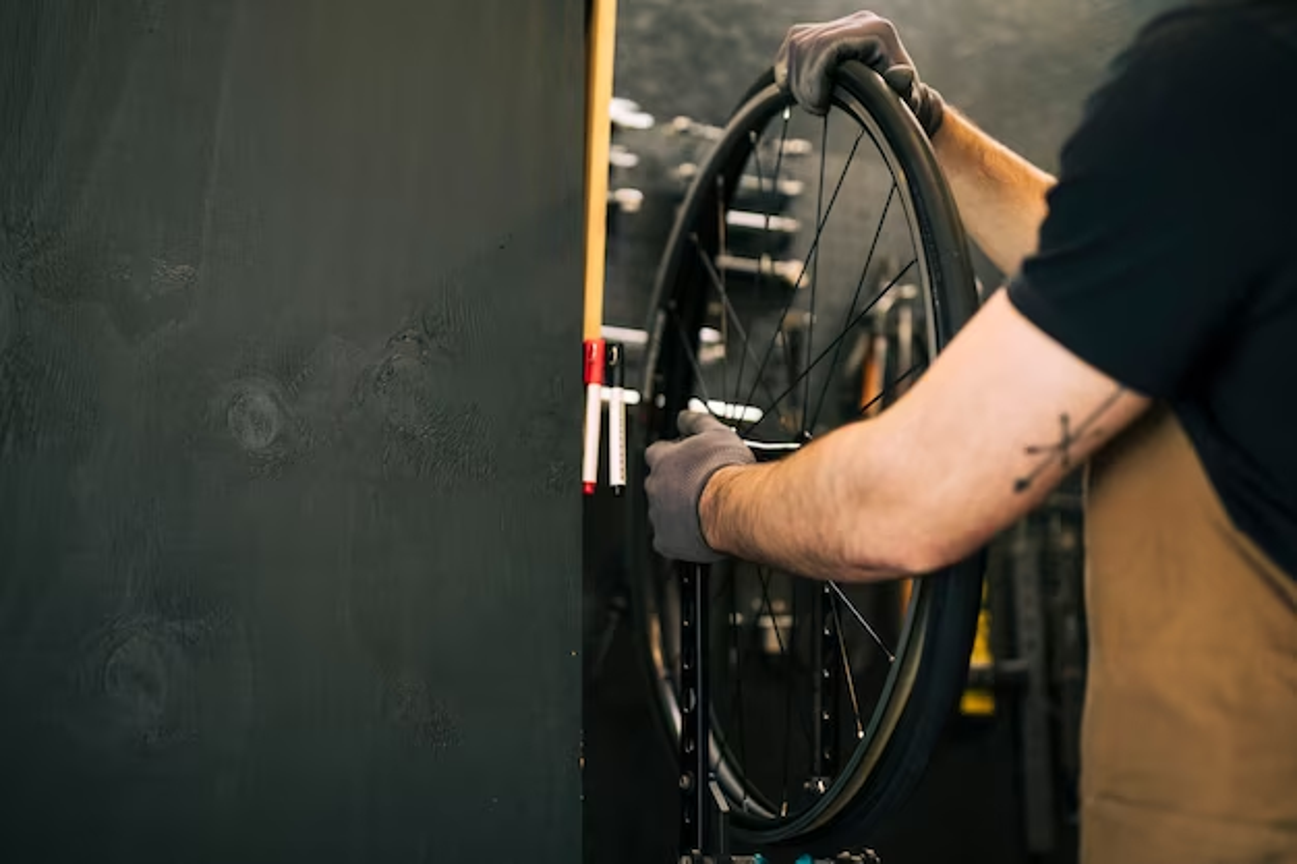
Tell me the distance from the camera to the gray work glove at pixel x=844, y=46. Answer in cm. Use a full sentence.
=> The camera sees the gray work glove at pixel x=844, y=46 at a depth of 143cm.
